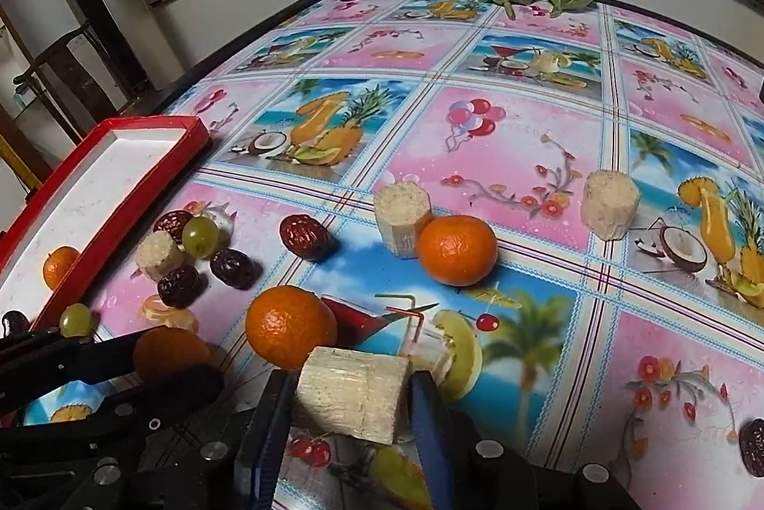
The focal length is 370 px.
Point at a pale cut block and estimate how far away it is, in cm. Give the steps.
Location: (350, 391)
Edge pixels: (298, 381), (399, 402)
Span in the image = sqrt((399 - 298)**2 + (402 - 381)**2) = 103 px
Actual span ~ 3.2 cm
Distance = focal length * actual span / span in the image = 370 * 3.2 / 103 = 11.5 cm
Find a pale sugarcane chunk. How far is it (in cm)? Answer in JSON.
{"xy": [610, 201], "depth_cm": 13.8}
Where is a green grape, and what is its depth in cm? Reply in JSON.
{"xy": [200, 236], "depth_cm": 20.1}
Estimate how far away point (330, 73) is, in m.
0.312
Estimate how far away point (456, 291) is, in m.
0.161
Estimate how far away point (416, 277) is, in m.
0.170
